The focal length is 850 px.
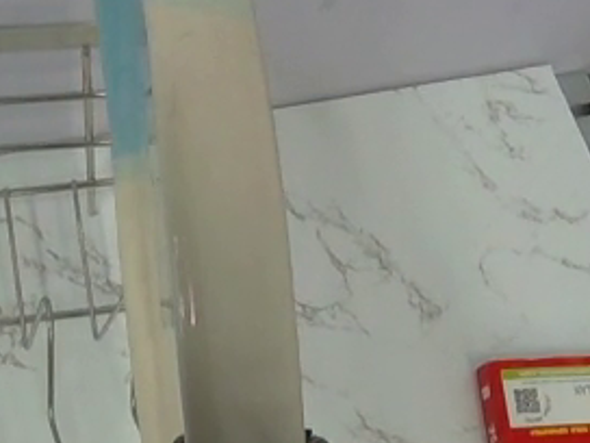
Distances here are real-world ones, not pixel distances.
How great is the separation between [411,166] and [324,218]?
6.0cm

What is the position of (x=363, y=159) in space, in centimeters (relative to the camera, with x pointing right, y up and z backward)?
(3.6, 3.1, -45.7)

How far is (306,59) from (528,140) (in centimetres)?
13.8

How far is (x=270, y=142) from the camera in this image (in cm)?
9.8

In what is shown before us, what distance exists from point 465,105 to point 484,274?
10.2 centimetres

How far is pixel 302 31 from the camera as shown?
0.41m

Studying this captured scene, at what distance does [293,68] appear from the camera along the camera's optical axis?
438 mm

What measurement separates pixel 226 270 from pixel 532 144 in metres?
0.42

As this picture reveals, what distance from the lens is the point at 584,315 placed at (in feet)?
1.45

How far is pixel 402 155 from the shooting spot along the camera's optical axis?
1.521 feet

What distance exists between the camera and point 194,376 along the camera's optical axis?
0.312 feet

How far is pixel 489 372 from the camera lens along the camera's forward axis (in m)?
0.40

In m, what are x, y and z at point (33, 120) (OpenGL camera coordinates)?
(-0.122, 0.047, -0.403)

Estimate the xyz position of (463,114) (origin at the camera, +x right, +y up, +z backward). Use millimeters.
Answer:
(93, 58, -485)

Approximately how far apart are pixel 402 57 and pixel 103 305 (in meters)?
0.20

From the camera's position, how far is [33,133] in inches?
16.16

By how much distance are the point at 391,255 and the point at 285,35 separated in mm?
119

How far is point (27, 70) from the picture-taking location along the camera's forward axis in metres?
0.37
